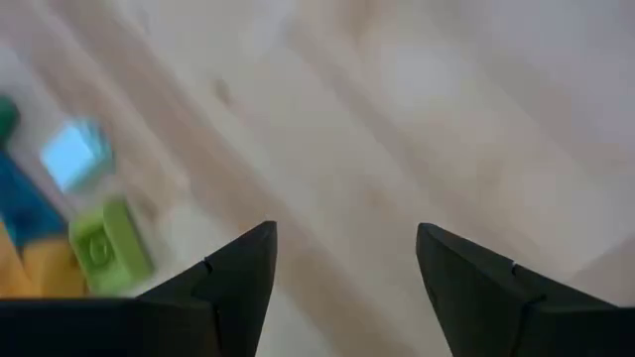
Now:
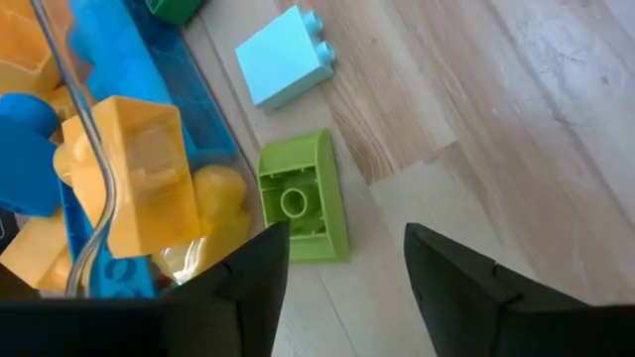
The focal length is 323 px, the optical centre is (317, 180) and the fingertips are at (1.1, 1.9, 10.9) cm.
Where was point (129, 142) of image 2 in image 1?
out of view
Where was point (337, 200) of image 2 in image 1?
[132, 241]
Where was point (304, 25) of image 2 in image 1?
[80, 135]
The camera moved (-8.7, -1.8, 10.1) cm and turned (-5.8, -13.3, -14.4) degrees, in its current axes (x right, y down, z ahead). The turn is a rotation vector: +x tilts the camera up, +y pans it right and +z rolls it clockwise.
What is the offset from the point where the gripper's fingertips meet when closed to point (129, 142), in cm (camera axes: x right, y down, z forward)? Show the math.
Match in image 1: out of view, so can't triangulate
Depth by eye ≈ 12.6 cm
Right of the camera = (x − centre x) × depth ÷ focal length = (129 − 317) × 12.6 ÷ 323 = -7.3 cm
Down from the camera = (y − centre y) × depth ÷ focal length = (142 − 180) × 12.6 ÷ 323 = -1.5 cm
From the fingertips = (right, down, depth) − fingertips = (-7.3, -1.5, 12.6) − (1.1, 1.9, 10.9) = (-8.4, -3.4, 1.7) cm
Between the fingers? no
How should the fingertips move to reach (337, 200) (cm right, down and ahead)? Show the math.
Match in image 1: (132, 241)
Lens distortion: small
With the camera's turn undone = (132, 241) rotated by (5.8, 13.3, 14.4) degrees = (217, 170)
Shift in x = 217 − 337 = -120 px
Pixels from centre = 217 − 317 = -100 px
Depth = (focal length × move right − pixels from centre × move ahead) ÷ shift = (323 × (-8.7) − (-100) × 10.1) ÷ (-120) = (-2810.1 − (-1010)) ÷ (-120) = -1800.1 ÷ (-120) = 15.0 cm
Right of the camera = (x − centre x) × depth ÷ focal length = (337 − 317) × 15.0 ÷ 323 = 0.9 cm
Down from the camera = (y − centre y) × depth ÷ focal length = (200 − 180) × 15.0 ÷ 323 = 0.9 cm
From the fingertips = (right, down, depth) − fingertips = (0.9, 0.9, 15.0) − (1.1, 1.9, 10.9) = (-0.2, -1.0, 4.1) cm
Between the fingers? no
